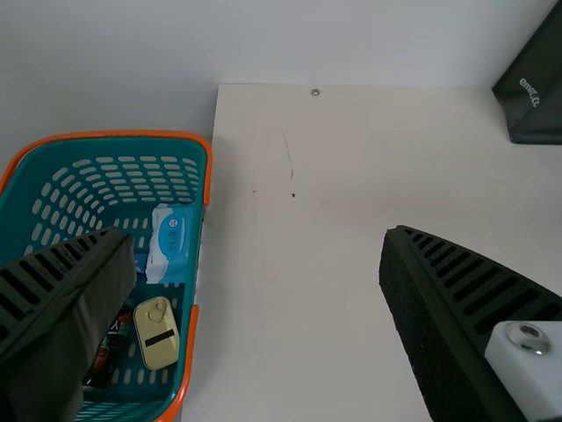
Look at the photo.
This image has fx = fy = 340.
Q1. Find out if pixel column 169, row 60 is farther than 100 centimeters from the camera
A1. no

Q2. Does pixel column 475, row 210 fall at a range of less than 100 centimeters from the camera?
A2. yes

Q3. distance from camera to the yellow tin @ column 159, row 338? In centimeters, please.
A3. roughly 50 centimeters

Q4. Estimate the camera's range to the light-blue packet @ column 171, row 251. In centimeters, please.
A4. roughly 56 centimeters

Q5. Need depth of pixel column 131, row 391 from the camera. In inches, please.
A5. roughly 20 inches

